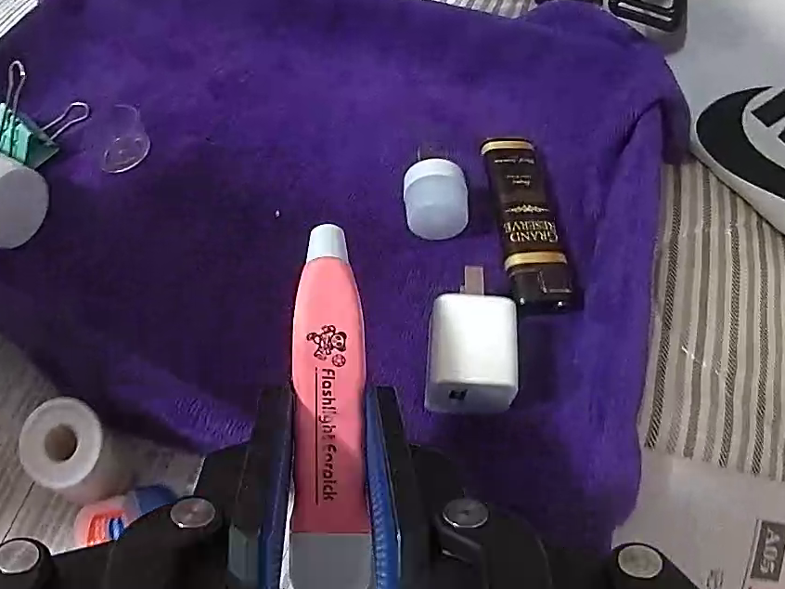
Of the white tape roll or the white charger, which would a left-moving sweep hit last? the white tape roll
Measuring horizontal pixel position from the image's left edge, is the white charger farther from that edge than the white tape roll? yes
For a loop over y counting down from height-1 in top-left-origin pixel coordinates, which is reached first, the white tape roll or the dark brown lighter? the white tape roll
